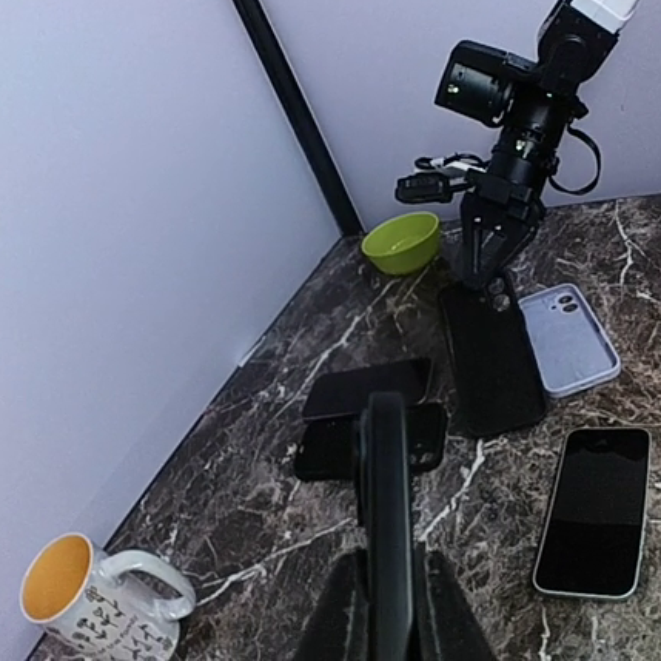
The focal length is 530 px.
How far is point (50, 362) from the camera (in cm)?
50.5
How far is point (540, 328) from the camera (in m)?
0.528
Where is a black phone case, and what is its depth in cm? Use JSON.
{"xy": [493, 364], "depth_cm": 50.2}
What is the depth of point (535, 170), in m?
0.459
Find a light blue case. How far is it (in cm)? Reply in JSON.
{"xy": [575, 353], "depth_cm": 47.8}
